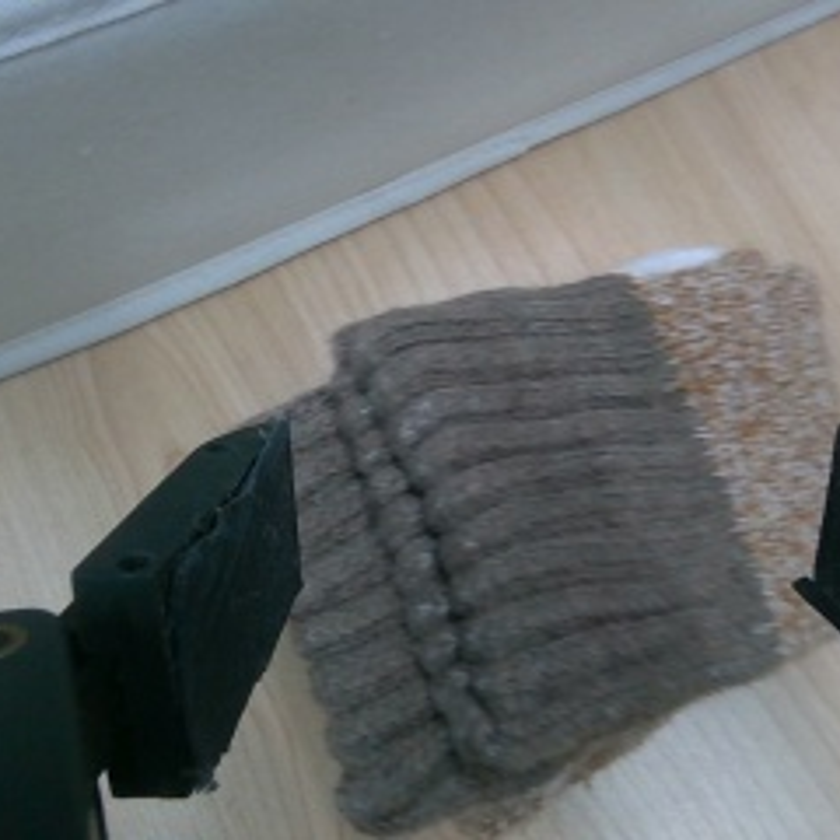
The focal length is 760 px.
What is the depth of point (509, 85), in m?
0.21
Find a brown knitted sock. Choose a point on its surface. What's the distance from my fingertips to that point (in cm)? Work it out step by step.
Where the fingertips would meet: at (552, 463), depth: about 11.2 cm
Brown knitted sock: at (561, 439), depth: about 14.5 cm
Forward = object depth - fingertip depth = 14.5 - 11.2 = 3.3 cm
Right of the fingertips: about 0.4 cm
Down from the fingertips: about -0.3 cm
Straight-line distance = sqrt(forward^2 + right^2 + down^2) = sqrt(3.3^2 + 0.4^2 + (-0.3)^2) = 3.3 cm
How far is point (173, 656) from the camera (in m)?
0.07
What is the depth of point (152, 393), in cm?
21.1
